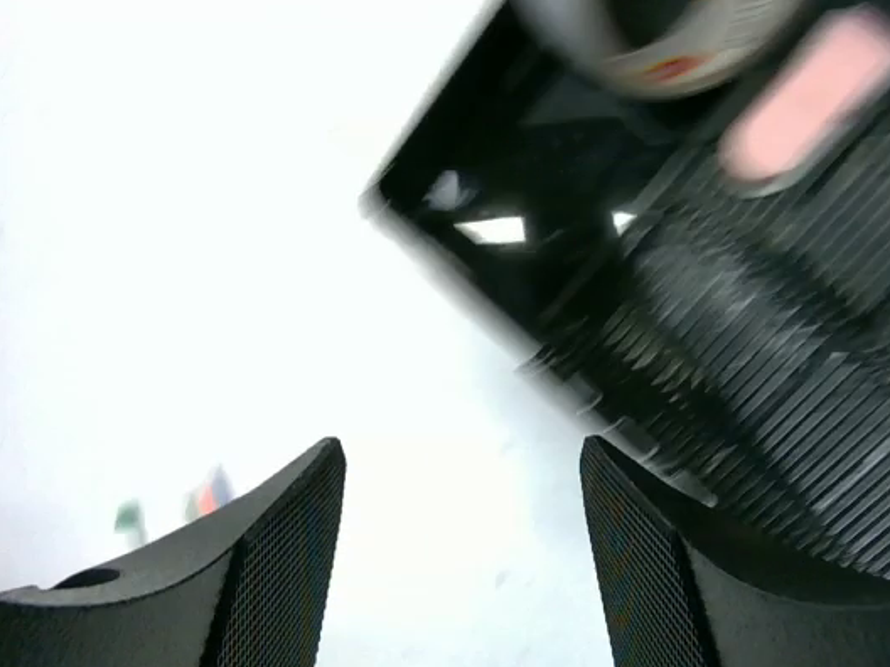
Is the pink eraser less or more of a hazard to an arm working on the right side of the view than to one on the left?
more
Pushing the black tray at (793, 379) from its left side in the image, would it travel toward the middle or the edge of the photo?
the edge
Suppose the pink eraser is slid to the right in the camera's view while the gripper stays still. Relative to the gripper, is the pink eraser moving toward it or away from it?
away from it
